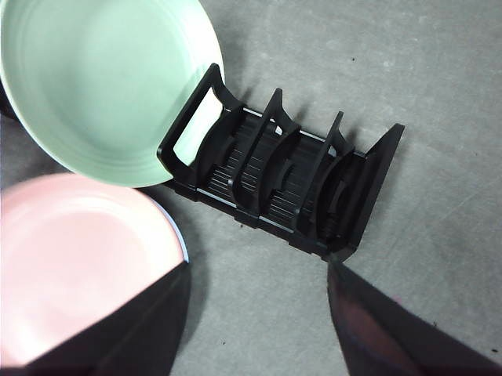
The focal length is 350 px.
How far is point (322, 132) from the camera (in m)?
0.387
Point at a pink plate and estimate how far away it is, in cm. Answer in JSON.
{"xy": [86, 243], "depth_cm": 34.3}
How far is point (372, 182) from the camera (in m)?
0.285
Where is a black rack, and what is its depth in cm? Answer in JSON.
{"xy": [279, 176], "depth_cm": 35.5}
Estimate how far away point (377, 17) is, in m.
0.443
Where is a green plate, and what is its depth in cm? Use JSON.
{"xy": [100, 74], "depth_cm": 30.7}
